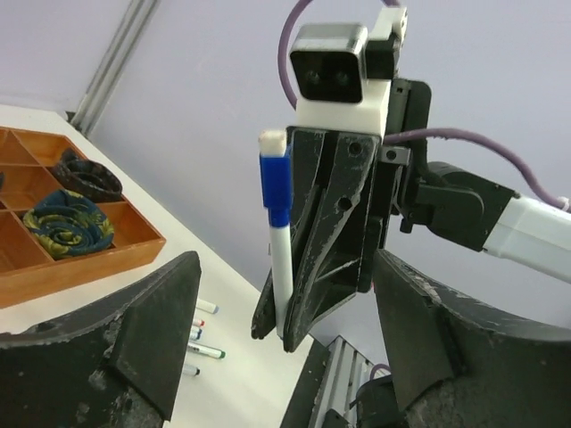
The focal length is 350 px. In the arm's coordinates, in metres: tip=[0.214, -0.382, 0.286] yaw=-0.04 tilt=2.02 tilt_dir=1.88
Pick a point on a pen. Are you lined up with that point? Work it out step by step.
Pen: pixel (274, 160)
Where the gripper would land, going straight down: (285, 258)
Error right in the picture ≈ -0.029 m
Error up in the picture ≈ -0.010 m, after correcting for the viewing angle (in raw pixels, the point is above the landing spot)
Picture right, in the arm's axes = (cos(yaw), sin(yaw)) = (cos(-0.04), sin(-0.04)) = (0.999, -0.040)
Picture up, in the arm's axes = (-sin(yaw), cos(yaw)) = (0.040, 0.999)
Move = error right · picture right + error up · picture up = -0.029 · (0.999, -0.040) + (-0.010) · (0.040, 0.999) = (-0.029, -0.009) m
Goal = tip + move = (0.214, -0.382) + (-0.029, -0.009) = (0.185, -0.391) m
Distance to move = √((-0.029)² + (-0.009)²) = 0.030 m
Lined up (within 0.02 m)? 0.030 ≥ 0.02, so no
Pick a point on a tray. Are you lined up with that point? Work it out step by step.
Tray: pixel (30, 275)
Where the gripper would land, going straight down: (285, 258)
Error right in the picture ≈ -0.147 m
Error up in the picture ≈ 0.165 m, after correcting for the viewing angle (in raw pixels, the point is below the landing spot)
Picture right, in the arm's axes = (cos(yaw), sin(yaw)) = (cos(-0.04), sin(-0.04)) = (0.999, -0.040)
Picture up, in the arm's axes = (-sin(yaw), cos(yaw)) = (0.040, 0.999)
Move = error right · picture right + error up · picture up = -0.147 · (0.999, -0.040) + 0.165 · (0.040, 0.999) = (-0.140, 0.171) m
Goal = tip + move = (0.214, -0.382) + (-0.140, 0.171) = (0.074, -0.211) m
Distance to move = √((-0.140)² + 0.171²) = 0.221 m
Lined up (within 0.02 m)? 0.221 ≥ 0.02, so no
